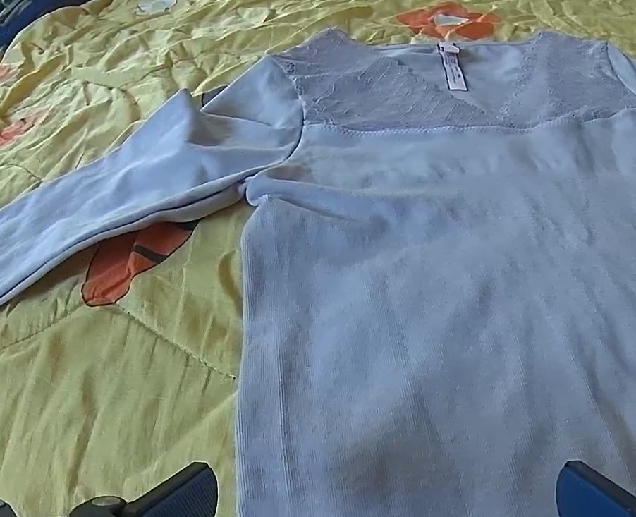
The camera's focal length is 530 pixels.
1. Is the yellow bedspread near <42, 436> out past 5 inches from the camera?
yes
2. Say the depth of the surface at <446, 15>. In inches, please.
about 17.9 inches
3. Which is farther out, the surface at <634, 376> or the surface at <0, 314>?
the surface at <0, 314>
